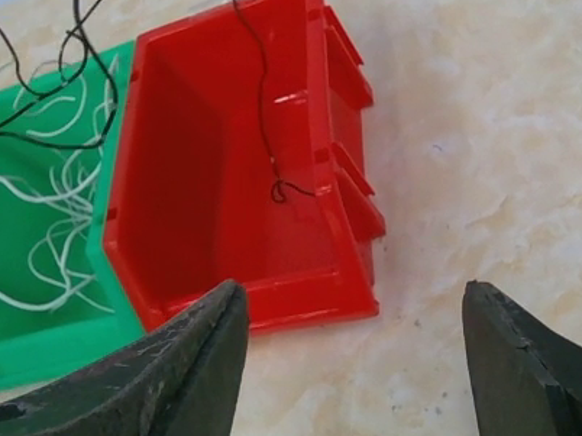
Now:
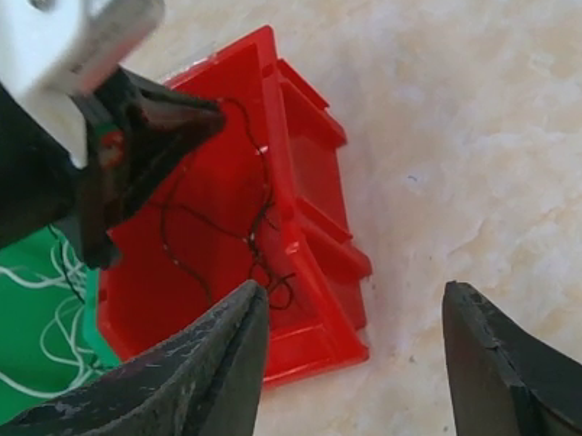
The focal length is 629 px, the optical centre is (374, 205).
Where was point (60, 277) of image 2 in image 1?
[56, 197]
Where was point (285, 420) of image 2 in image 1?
[278, 369]
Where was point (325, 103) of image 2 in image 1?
[360, 60]
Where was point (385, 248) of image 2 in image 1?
[402, 212]
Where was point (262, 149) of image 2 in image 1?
[284, 100]
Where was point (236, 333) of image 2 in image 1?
on the gripper
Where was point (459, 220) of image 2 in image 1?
[481, 194]
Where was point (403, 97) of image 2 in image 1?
[436, 68]
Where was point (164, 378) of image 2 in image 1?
on the gripper
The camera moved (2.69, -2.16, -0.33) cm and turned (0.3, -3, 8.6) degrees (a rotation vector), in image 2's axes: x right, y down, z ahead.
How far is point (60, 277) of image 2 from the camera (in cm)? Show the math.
Match in image 1: (56, 197)
Lens distortion: small
Without the rotation = (56, 197) rotated by (-0.3, 3, -8.6) degrees = (99, 244)
Parallax in x = 99 - 60 = 39 px
Pixels from centre = 99 - 374 = -275 px
Depth = (focal length * move right - pixels from centre * move ahead) / parallax = (629 * 2.69 - (-275) * (-0.33)) / 39 = (1692.01 - 90.75) / 39 = 1601.26 / 39 = 41.1 cm
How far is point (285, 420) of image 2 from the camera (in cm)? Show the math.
Match in image 1: (278, 369)
Lens distortion: small
Without the rotation = (278, 369) rotated by (-0.3, 3, -8.6) degrees = (337, 382)
Parallax in x = 337 - 285 = 52 px
Pixels from centre = 337 - 374 = -37 px
Depth = (focal length * move right - pixels from centre * move ahead) / parallax = (629 * 2.69 - (-37) * (-0.33)) / 52 = (1692.01 - 12.21) / 52 = 1679.8 / 52 = 32.3 cm
